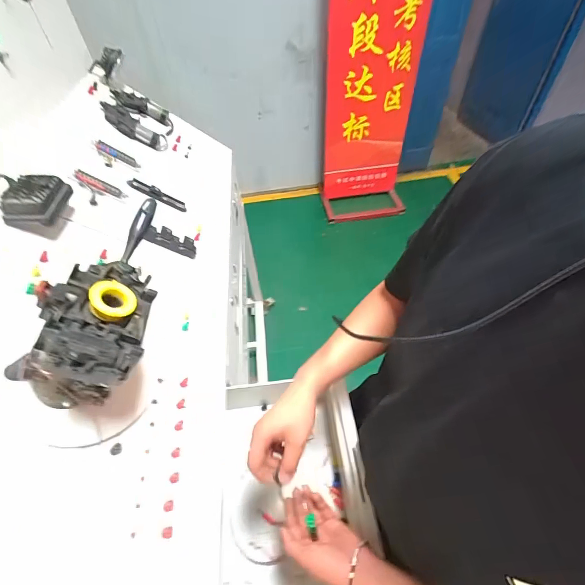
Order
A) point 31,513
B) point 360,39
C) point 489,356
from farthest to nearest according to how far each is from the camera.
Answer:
point 360,39 → point 31,513 → point 489,356

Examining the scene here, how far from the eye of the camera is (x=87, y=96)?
904mm

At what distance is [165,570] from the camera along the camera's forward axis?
0.546 meters

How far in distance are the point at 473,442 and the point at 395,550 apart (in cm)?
23.1

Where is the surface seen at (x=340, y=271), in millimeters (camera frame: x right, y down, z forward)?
(310, -133, 2182)

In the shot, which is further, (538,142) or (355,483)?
(355,483)

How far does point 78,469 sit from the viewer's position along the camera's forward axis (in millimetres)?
436

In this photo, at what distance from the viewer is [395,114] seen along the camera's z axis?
8.328 feet

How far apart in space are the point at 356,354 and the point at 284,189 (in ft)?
8.291

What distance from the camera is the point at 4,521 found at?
373 mm

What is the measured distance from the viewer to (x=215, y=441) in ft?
2.356

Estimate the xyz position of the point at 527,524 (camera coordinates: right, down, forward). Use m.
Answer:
(0.167, 0.165, 0.239)

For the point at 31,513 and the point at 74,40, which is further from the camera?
the point at 74,40

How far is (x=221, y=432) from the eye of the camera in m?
0.731

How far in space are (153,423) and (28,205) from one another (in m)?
0.408

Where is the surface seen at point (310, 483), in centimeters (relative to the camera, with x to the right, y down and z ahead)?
(3.5, 38.0, 66.9)

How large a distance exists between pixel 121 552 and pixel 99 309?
305mm

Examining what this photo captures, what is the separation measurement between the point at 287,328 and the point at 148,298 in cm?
160.8

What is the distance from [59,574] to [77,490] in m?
0.083

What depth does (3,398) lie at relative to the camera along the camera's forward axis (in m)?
0.428

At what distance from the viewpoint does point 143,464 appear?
0.480m

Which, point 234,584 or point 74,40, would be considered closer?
point 234,584

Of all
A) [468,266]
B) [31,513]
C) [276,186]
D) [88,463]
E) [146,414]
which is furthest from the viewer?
[276,186]
